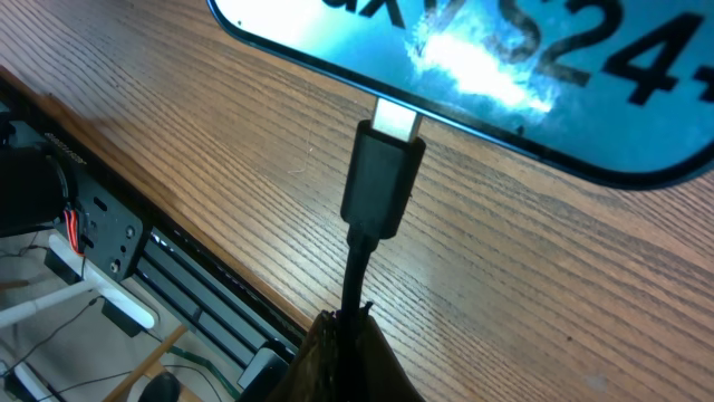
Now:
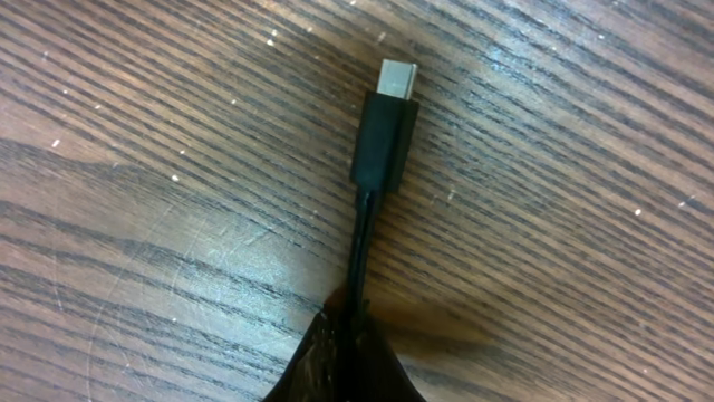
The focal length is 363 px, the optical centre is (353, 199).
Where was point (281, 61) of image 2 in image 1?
out of view
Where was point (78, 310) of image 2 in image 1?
[315, 95]
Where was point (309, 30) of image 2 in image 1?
out of view
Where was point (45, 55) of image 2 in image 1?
out of view
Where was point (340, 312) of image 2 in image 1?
on the gripper
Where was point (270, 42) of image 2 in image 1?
out of view
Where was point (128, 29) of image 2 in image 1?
out of view
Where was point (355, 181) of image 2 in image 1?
moved
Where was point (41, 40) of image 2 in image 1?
out of view
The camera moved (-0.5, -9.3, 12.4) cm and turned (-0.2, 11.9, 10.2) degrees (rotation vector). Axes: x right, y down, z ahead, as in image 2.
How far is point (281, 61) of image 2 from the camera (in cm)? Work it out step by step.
In image 1: out of view, so can't triangulate
Depth ≈ 8.4 cm
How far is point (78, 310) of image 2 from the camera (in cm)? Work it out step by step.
In image 1: (315, 95)
Lens distortion: small
Corrected for the turn = (315, 95) rotated by (0.2, -11.9, -10.2) degrees = (217, 104)
Disparity in y = 104 - 310 = -206 px
Pixels from centre = 104 - 199 = -95 px
Depth = (focal length · move down - pixels from centre · move ahead) / disparity = (363 · (-9.3) - (-95) · 12.4) / (-206) = (-3375.9 - (-1178)) / (-206) = -2197.9 / (-206) = 10.7 cm
